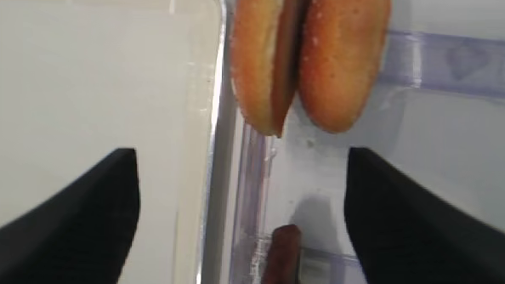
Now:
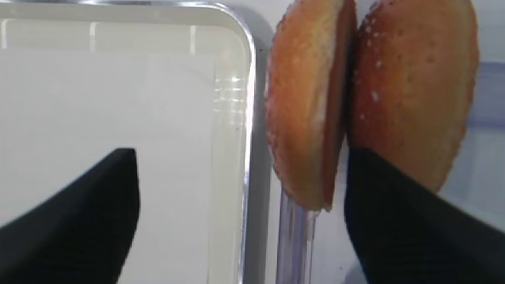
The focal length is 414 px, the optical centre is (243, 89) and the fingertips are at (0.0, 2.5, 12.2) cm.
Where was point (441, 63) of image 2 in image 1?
[363, 14]
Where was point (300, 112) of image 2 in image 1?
[255, 45]
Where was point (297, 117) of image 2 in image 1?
[253, 50]
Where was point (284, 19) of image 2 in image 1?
out of view
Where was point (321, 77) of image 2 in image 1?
[272, 19]
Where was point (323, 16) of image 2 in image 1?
out of view
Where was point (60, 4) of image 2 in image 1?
out of view
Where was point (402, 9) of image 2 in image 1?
out of view
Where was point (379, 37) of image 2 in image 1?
out of view
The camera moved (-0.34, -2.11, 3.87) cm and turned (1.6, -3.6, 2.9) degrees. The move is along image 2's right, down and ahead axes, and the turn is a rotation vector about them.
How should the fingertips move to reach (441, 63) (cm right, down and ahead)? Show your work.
Same point in image 1: (363, 14)
Lens distortion: small
Without the rotation = (363, 14) rotated by (-1.6, 3.6, -2.9) degrees = (387, 18)
Disparity in x = 387 − 441 = -54 px
Pixels from centre = 387 − 243 = 144 px
Depth = (focal length × move right − pixels from centre × move ahead) / disparity = (414 × (-0.34) − 144 × 3.87) / (-54) = (-140.76 − 557.28) / (-54) = -698.04 / (-54) = 12.9 cm
Right of the camera = (x − centre x) × depth / focal length = (441 − 243) × 12.9 / 414 = 6.2 cm
Down from the camera = (y − centre y) × depth / focal length = (63 − 89) × 12.9 / 414 = -0.8 cm
From the fingertips = (right, down, depth) − fingertips = (6.2, -0.8, 12.9) − (0.0, 2.5, 12.2) = (6.2, -3.3, 0.7) cm
Would the fingertips close on that exact spot? no
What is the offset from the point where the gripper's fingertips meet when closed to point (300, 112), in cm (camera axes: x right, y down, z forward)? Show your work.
Same point in image 1: (255, 45)
Lens distortion: small
Without the rotation = (255, 45) rotated by (-1.6, 3.6, -2.9) degrees = (279, 55)
Disparity in y = 55 − 112 = -57 px
Pixels from centre = 55 − 89 = -34 px
Depth = (focal length × move down − pixels from centre × move ahead) / disparity = (414 × (-2.11) − (-34) × 3.87) / (-57) = (-873.54 − (-131.58)) / (-57) = -741.96 / (-57) = 13.0 cm
Right of the camera = (x − centre x) × depth / focal length = (300 − 243) × 13.0 / 414 = 1.8 cm
Down from the camera = (y − centre y) × depth / focal length = (112 − 89) × 13.0 / 414 = 0.7 cm
From the fingertips = (right, down, depth) − fingertips = (1.8, 0.7, 13.0) − (0.0, 2.5, 12.2) = (1.8, -1.8, 0.8) cm
Would the fingertips close on that exact spot? maybe
